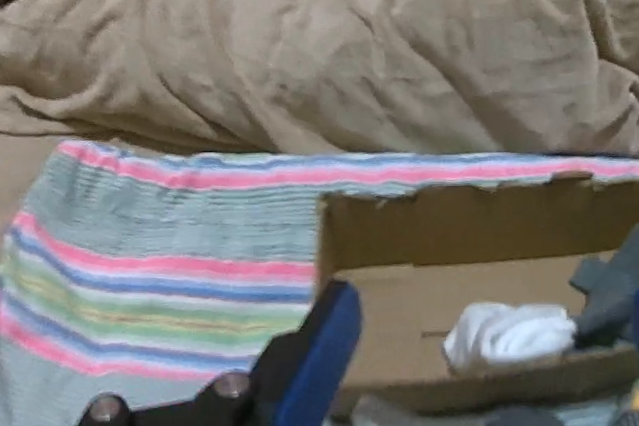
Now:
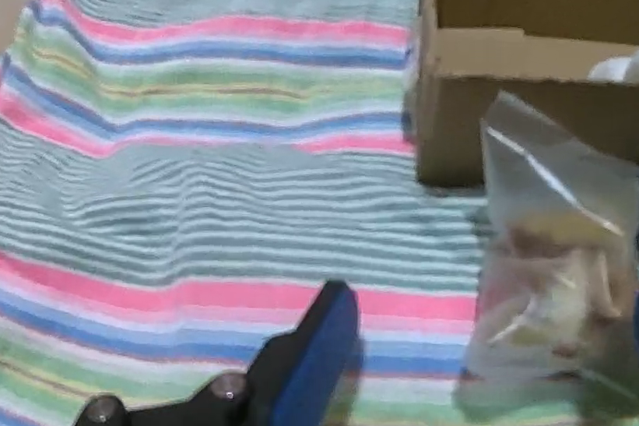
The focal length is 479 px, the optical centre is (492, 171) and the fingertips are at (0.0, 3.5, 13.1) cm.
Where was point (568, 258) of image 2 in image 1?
out of view
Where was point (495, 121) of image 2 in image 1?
[362, 412]
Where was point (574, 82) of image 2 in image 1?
[414, 384]
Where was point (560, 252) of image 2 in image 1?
out of view
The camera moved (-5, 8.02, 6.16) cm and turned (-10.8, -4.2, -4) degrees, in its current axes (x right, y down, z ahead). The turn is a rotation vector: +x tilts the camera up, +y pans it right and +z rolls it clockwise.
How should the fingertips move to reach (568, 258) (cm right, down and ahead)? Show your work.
Same point in image 1: out of view, so can't triangulate
Depth by eye ≈ 14.0 cm
Right of the camera = (x - centre x) * depth / focal length = (568 - 492) * 14.0 / 479 = 2.2 cm
Down from the camera = (y - centre y) * depth / focal length = (258 - 171) * 14.0 / 479 = 2.5 cm
Offset = (right, down, depth) - fingertips = (2.2, 2.5, 14.0) - (0.0, 3.5, 13.1) = (2.2, -1.0, 0.9) cm
Is that point where the fingertips would close? maybe
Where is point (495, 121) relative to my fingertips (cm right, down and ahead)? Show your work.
Same point in image 1: (362, 412)
Lens distortion: too large to triangulate
Depth by eye ≈ 14.0 cm
Right of the camera = (x - centre x) * depth / focal length = (495 - 492) * 14.0 / 479 = 0.1 cm
Down from the camera = (y - centre y) * depth / focal length = (121 - 171) * 14.0 / 479 = -1.5 cm
Offset = (right, down, depth) - fingertips = (0.1, -1.5, 14.0) - (0.0, 3.5, 13.1) = (0.1, -5.0, 0.9) cm
Is that point where the fingertips would close? no
